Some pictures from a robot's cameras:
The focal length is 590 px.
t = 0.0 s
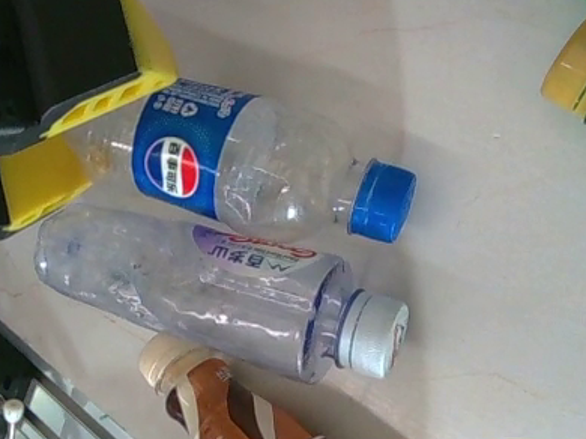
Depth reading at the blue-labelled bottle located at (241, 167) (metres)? About 0.236 m.
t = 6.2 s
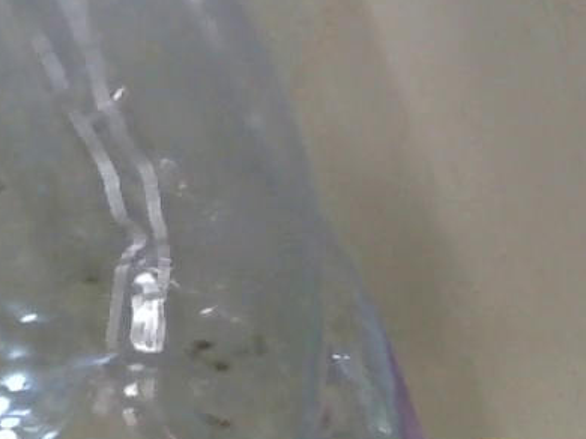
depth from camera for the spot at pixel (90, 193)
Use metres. 0.097 m, roughly.
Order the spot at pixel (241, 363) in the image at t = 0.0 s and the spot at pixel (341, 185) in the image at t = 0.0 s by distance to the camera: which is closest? The spot at pixel (341, 185) in the image at t = 0.0 s, I think.
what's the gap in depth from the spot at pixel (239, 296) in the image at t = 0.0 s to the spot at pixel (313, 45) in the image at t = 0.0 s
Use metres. Just about 0.041 m.
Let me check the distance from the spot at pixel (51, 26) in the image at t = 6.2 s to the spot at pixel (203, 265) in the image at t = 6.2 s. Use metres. My estimate is 0.046 m.
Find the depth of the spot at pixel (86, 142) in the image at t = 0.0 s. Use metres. Approximately 0.260 m.
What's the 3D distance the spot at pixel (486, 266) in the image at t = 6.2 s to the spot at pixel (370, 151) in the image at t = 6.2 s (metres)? They're about 0.032 m apart.
